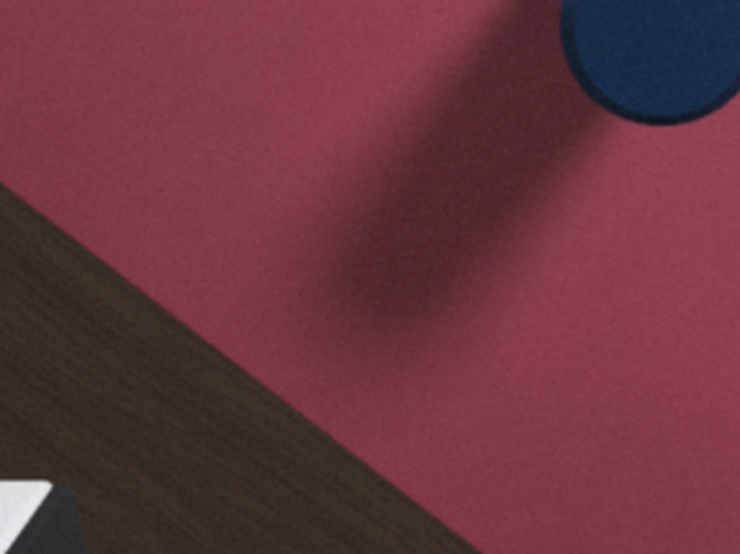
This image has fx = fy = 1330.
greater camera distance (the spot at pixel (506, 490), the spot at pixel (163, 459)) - the spot at pixel (163, 459)
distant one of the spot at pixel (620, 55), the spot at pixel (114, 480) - the spot at pixel (114, 480)
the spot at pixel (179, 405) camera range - 1574 mm
